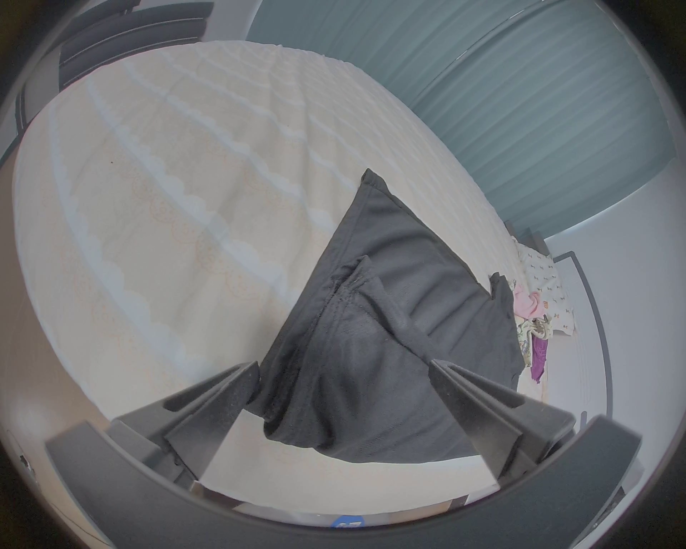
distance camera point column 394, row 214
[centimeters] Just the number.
23.6

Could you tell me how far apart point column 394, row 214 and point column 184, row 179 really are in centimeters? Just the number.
23.4

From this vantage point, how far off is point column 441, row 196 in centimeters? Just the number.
38.9

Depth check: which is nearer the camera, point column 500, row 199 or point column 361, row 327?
point column 361, row 327

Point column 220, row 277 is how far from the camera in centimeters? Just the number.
10.9

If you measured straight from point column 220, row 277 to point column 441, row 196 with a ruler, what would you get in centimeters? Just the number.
46.3

